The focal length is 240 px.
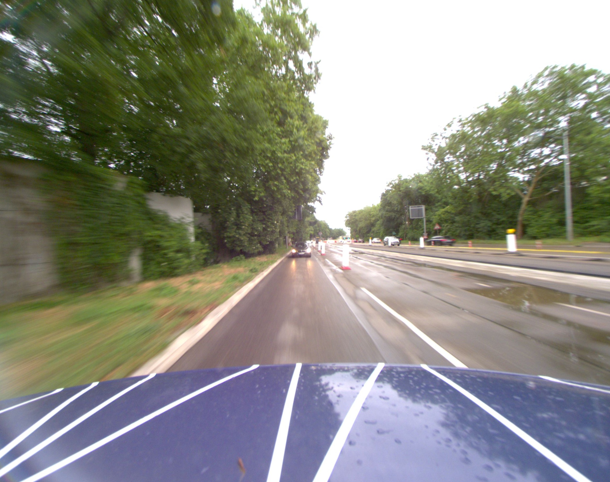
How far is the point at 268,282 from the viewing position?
9820 millimetres

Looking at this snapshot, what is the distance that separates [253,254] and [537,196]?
3187 centimetres

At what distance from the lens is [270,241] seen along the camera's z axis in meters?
20.5

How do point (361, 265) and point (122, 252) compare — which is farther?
point (361, 265)

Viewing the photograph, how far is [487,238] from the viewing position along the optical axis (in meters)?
33.6

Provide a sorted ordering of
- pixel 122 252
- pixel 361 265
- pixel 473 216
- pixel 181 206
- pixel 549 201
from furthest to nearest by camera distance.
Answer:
pixel 473 216
pixel 549 201
pixel 361 265
pixel 181 206
pixel 122 252

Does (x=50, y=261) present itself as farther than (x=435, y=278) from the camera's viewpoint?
No

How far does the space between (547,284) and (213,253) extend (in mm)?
18710

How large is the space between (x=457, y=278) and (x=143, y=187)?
13.0 m

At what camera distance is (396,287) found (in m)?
8.41

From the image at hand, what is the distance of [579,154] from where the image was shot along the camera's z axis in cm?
2243

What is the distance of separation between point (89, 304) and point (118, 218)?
324 cm

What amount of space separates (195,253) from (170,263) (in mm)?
1938

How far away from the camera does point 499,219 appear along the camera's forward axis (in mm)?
32359

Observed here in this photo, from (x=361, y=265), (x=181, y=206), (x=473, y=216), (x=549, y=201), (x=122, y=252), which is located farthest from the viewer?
(x=473, y=216)

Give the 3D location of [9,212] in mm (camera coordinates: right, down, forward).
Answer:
(-8099, -779, 6485)

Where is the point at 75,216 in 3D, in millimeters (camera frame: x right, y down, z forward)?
(-6974, -733, 7240)

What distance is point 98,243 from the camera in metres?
7.71

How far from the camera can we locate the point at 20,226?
6.58 metres

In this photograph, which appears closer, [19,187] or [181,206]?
[19,187]

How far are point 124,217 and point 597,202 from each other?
35113mm

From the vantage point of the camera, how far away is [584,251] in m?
17.2

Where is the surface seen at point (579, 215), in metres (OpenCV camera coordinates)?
(25.29, -2.30, 23.07)
